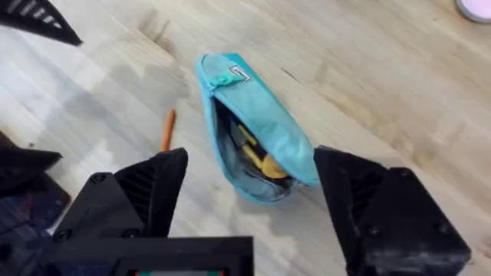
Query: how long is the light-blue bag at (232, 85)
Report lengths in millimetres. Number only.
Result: 219
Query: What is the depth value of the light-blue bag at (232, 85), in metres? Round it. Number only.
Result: 0.36
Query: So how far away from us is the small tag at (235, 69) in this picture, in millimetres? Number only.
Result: 394
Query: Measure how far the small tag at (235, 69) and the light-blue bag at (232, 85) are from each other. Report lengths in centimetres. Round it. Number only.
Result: 4
